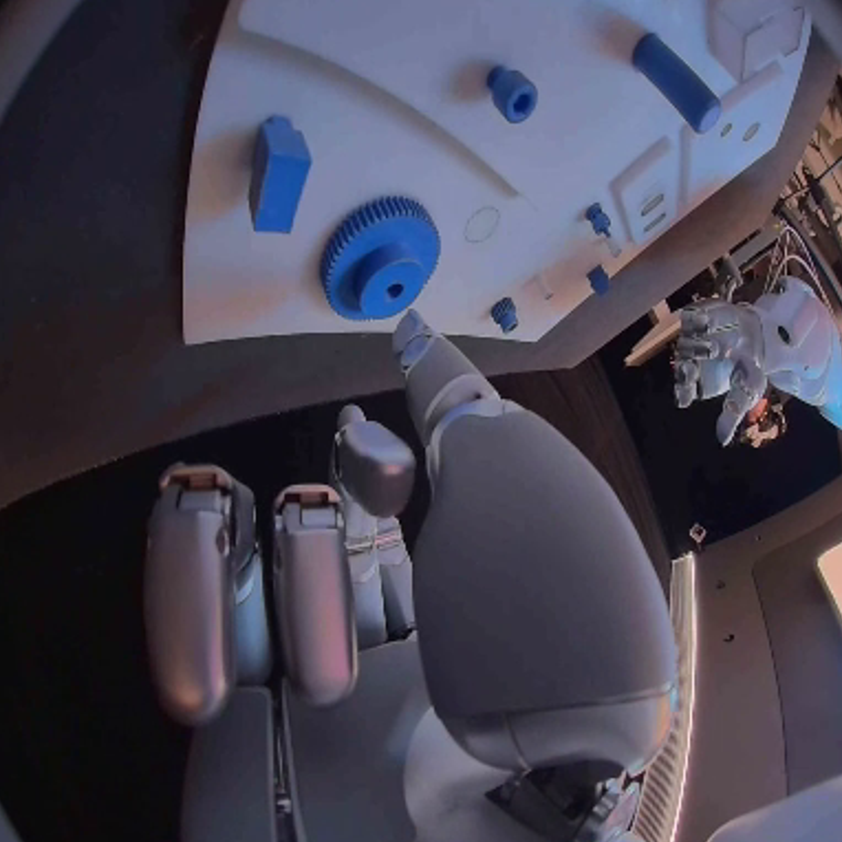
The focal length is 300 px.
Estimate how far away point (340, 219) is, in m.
0.11
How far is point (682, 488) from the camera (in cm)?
223.5
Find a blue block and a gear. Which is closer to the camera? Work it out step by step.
Blue block: at (281, 170), depth ~ 5.7 cm
Gear: at (378, 261), depth ~ 11.7 cm
Depths: 5.7 < 11.7
Answer: blue block
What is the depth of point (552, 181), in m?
0.13
